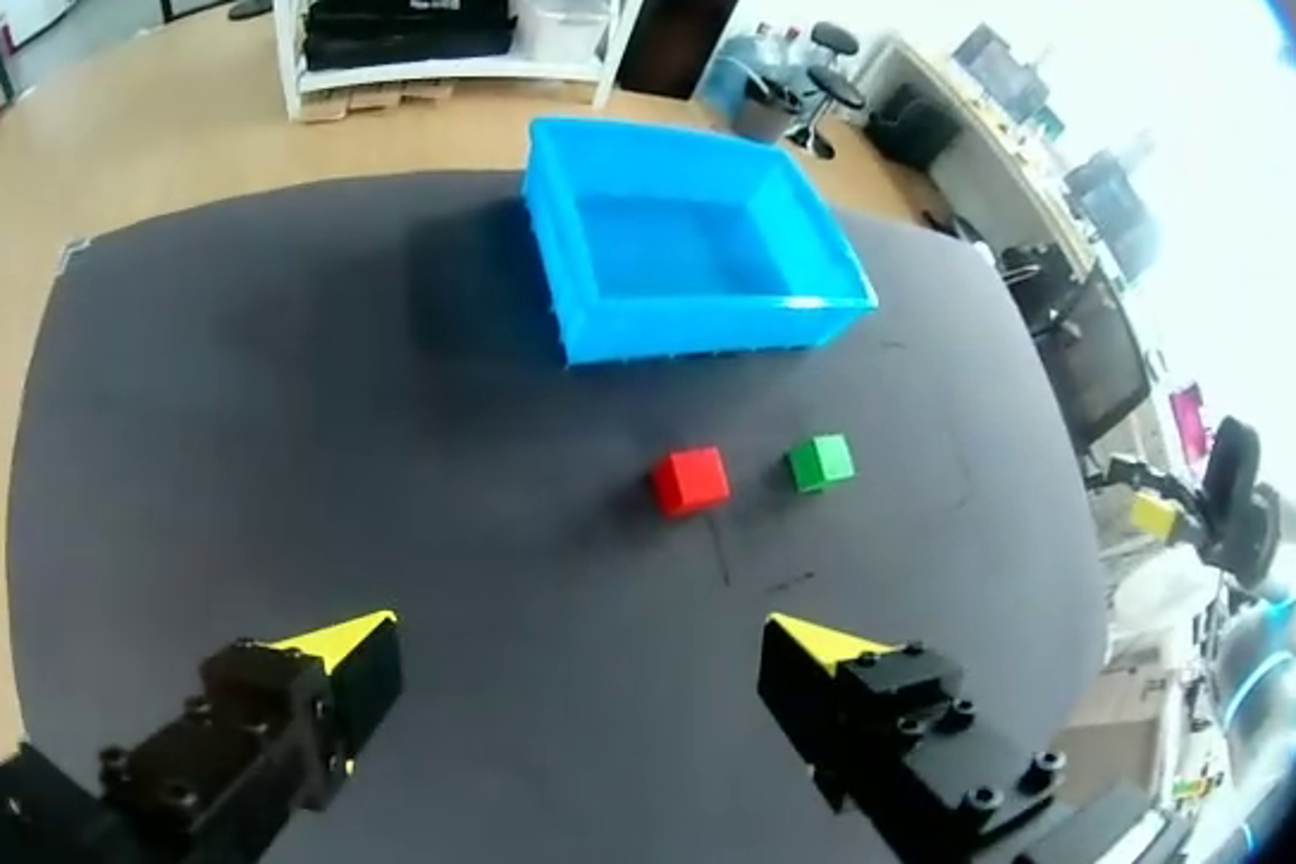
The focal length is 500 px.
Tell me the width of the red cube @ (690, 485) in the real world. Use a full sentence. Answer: The breadth of the red cube @ (690, 485) is about 0.041 meters.
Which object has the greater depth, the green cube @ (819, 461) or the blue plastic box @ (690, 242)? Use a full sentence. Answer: Between the blue plastic box @ (690, 242) and the green cube @ (819, 461), the one that lies farther from the camera is the blue plastic box.
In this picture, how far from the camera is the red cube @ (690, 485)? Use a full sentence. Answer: From the lens, the red cube @ (690, 485) is about 0.268 meters away.
